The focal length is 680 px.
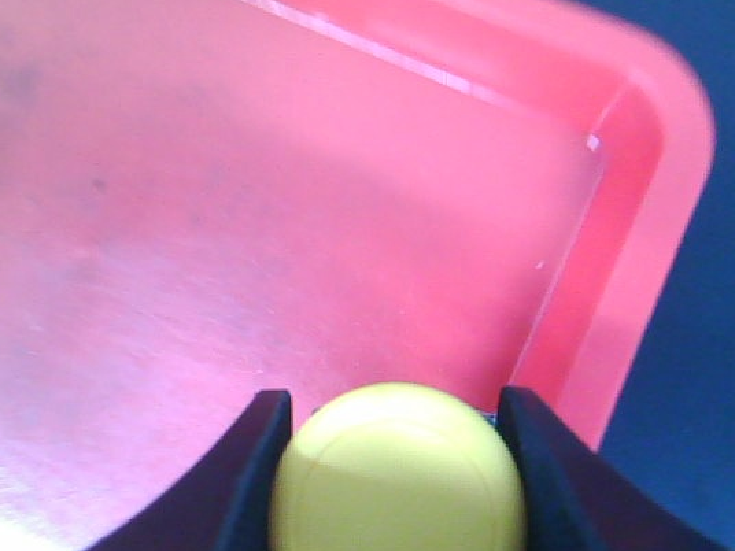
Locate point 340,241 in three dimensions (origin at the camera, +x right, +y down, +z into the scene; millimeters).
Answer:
(-9, -12, 233)

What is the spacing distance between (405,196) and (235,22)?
9.3 cm

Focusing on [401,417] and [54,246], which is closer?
[401,417]

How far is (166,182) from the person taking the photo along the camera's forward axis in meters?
0.242

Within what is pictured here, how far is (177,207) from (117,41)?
0.231ft

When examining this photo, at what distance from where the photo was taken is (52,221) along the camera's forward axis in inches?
9.52

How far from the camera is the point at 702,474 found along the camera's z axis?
8.21 inches

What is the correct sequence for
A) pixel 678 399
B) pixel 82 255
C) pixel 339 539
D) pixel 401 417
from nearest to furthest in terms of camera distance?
pixel 339 539
pixel 401 417
pixel 678 399
pixel 82 255

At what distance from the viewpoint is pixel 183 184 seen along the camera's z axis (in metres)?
0.242

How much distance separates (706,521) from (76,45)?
0.271 metres

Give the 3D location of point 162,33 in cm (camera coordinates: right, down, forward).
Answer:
(-7.6, -9.0, 25.6)

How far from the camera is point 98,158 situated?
0.246 m

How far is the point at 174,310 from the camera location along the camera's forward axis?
0.231 metres

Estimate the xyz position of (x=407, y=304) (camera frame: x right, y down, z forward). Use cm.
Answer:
(1.4, 1.0, 22.6)

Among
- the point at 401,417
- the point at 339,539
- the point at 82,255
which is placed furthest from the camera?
the point at 82,255

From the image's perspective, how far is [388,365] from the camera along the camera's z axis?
0.730 feet

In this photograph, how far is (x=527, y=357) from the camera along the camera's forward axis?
21.8 centimetres

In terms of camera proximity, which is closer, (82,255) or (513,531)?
(513,531)

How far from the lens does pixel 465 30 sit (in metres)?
0.223

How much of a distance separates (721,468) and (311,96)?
18.4cm

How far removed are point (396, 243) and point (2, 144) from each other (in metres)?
0.147

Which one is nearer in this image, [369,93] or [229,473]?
[229,473]
